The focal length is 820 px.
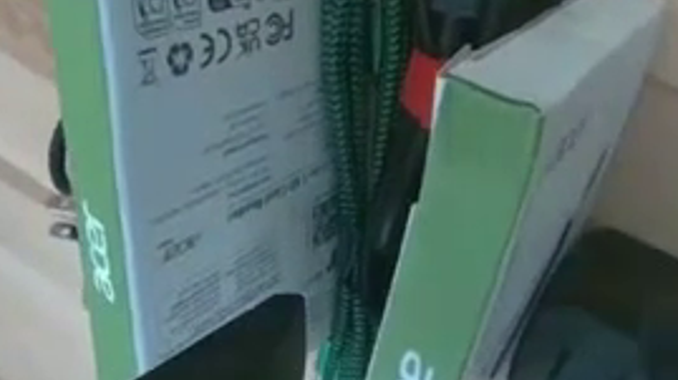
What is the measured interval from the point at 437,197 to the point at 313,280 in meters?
0.106

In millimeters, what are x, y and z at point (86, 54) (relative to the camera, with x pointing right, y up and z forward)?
(-45, 24, 149)

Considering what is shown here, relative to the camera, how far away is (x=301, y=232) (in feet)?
0.682

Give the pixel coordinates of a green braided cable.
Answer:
(356, 127)

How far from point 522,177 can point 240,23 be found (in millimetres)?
81

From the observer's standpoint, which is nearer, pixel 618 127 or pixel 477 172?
pixel 477 172

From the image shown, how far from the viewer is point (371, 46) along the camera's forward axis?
19.4 centimetres

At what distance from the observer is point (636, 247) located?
0.629ft

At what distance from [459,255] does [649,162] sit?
87 millimetres

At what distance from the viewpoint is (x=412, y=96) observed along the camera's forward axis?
186 millimetres

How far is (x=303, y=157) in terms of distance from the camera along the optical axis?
20.0 cm

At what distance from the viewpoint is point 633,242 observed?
0.193 meters

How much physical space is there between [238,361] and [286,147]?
4.44 inches

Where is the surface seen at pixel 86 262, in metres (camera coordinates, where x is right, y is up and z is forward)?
(-0.051, -0.015, 0.172)

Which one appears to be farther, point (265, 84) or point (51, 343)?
point (51, 343)

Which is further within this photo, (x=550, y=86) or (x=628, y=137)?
(x=628, y=137)

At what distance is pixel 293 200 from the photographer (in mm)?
201

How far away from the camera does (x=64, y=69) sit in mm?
154
